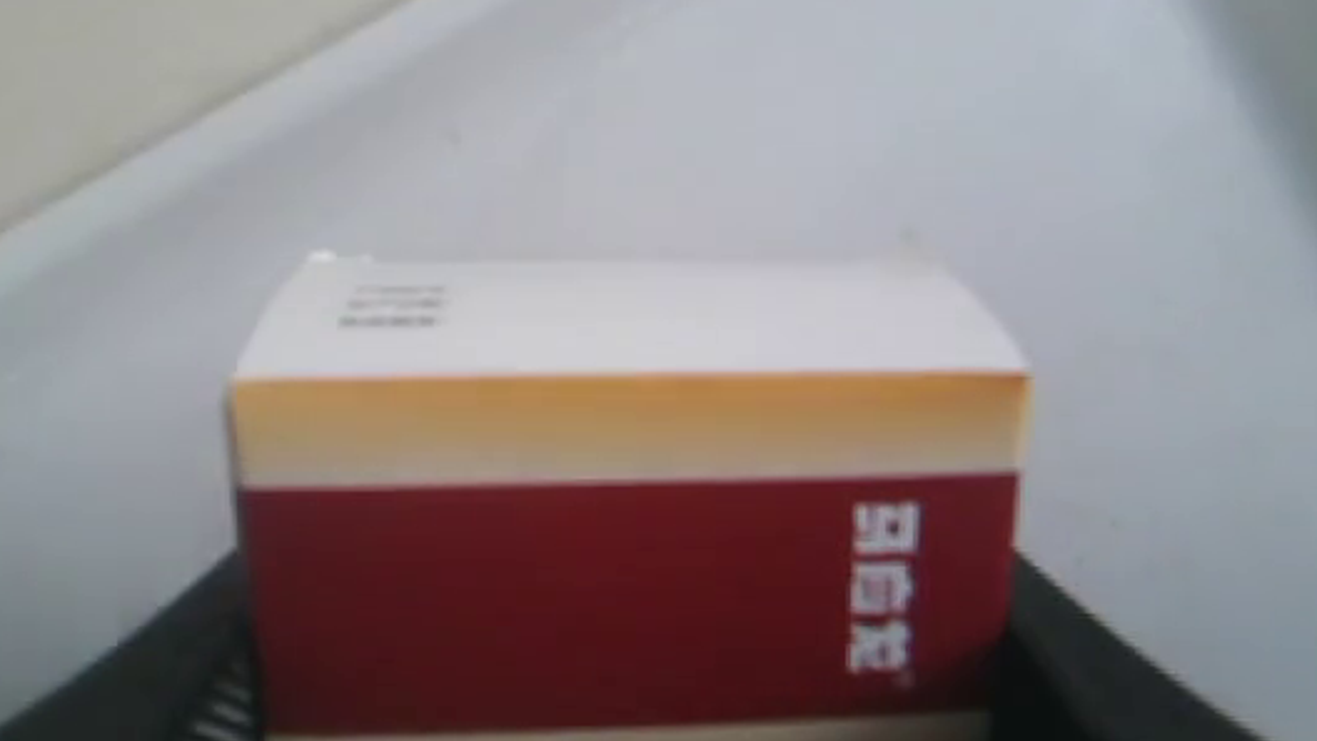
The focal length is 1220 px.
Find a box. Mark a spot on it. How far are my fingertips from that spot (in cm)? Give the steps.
Where the fingertips would meet: pixel (648, 599), depth ~ 12.0 cm
Box: pixel (627, 552), depth ~ 9.0 cm
Ahead = object depth - fingertip depth = 9.0 - 12.0 = -3.0 cm
Right of the fingertips ~ -0.2 cm
Down from the fingertips ~ -1.1 cm
Total distance = sqrt(ahead**2 + right**2 + down**2) = sqrt((-3.0)**2 + (-0.2)**2 + (-1.1)**2) = 3.2 cm
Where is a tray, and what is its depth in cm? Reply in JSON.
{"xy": [998, 1], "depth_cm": 18.4}
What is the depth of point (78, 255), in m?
0.166
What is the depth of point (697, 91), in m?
0.179
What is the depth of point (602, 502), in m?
0.089
